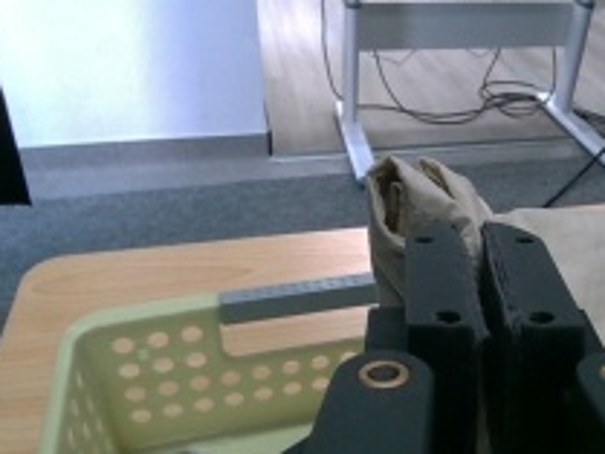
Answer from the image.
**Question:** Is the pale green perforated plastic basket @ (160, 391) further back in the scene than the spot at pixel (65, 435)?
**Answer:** yes

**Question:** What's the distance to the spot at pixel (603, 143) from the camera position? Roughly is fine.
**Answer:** ~1.89 meters

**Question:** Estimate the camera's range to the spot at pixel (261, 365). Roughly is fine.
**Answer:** ~0.32 meters

